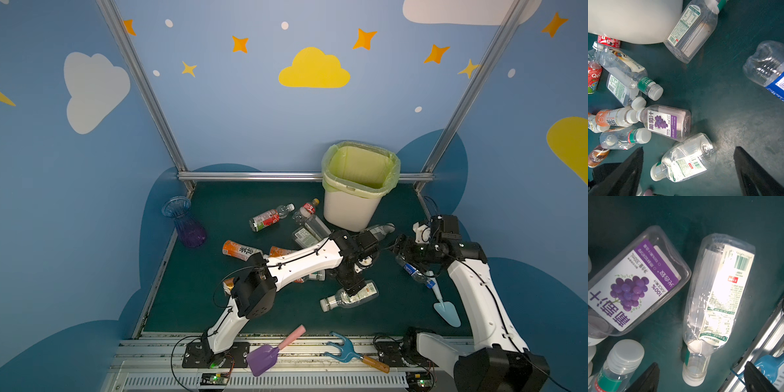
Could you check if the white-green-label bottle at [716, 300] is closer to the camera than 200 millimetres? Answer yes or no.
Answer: Yes
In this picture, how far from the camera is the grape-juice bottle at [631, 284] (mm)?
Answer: The camera is 132 millimetres from the grape-juice bottle at [631, 284].
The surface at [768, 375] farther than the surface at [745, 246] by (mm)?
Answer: Close to 73 millimetres.
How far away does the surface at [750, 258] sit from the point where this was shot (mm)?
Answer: The surface at [750, 258] sits about 111 millimetres away.
